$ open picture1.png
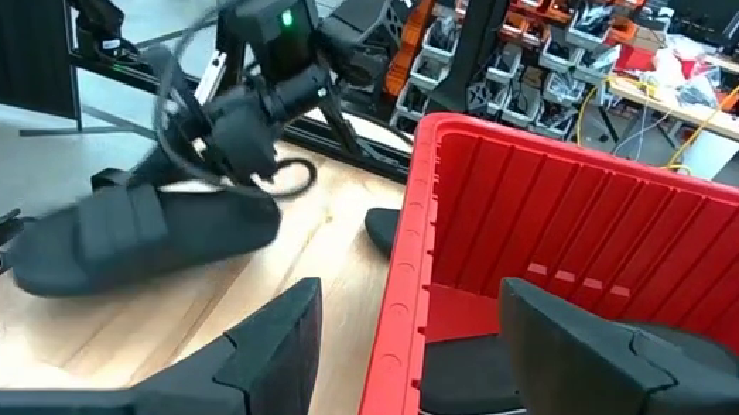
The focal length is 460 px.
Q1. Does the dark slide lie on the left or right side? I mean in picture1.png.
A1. Left

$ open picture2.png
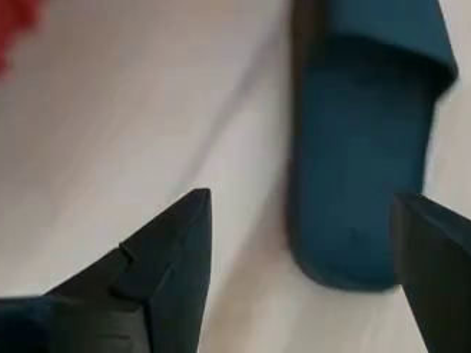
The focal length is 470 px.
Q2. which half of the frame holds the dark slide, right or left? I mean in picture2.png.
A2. Right

